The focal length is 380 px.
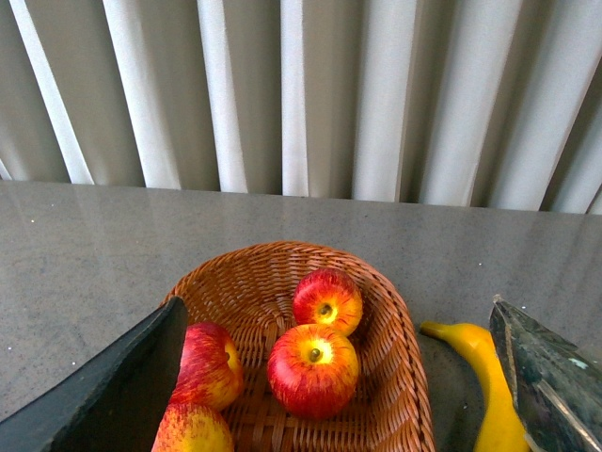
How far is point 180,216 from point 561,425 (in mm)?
619

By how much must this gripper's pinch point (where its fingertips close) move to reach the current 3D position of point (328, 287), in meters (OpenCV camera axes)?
(0.017, 0.029, 0.241)

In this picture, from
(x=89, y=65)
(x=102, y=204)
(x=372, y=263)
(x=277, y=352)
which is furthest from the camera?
(x=102, y=204)

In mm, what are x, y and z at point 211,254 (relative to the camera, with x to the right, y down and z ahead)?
(-128, 32, 539)

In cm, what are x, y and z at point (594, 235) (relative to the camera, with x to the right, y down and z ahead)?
(47.2, 0.6, 59.6)

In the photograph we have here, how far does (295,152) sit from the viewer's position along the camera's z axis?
25.51 inches

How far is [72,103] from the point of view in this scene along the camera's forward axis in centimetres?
62.2

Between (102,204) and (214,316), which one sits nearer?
(214,316)

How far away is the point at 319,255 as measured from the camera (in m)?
0.426

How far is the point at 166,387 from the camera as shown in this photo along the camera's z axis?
0.089 m

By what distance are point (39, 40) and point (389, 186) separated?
0.600 metres

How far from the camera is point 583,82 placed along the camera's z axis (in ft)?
1.759

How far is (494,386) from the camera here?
12.68 inches

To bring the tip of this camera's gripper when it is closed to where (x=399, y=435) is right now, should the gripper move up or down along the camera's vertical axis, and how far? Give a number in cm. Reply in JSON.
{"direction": "down", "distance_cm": 12.0}

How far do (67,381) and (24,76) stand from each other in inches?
30.95

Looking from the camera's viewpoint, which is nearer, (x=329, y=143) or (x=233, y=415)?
(x=233, y=415)

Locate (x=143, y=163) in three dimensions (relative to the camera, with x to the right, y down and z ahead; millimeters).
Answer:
(-289, -126, 688)

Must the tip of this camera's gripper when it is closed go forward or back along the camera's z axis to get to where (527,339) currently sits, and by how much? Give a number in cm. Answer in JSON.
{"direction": "back", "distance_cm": 1.9}

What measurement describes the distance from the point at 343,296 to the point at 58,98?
58.0cm

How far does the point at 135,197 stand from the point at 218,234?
22.2 centimetres

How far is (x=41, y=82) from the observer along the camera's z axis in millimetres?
601

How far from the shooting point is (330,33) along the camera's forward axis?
55.1 cm

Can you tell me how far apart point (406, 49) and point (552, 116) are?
0.253 m

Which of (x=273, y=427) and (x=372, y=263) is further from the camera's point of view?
(x=372, y=263)

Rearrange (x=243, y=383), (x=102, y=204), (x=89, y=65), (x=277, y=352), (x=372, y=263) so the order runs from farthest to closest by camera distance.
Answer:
(x=102, y=204)
(x=89, y=65)
(x=372, y=263)
(x=243, y=383)
(x=277, y=352)

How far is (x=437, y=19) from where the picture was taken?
54.7 centimetres

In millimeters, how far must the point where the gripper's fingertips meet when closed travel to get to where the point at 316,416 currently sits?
220
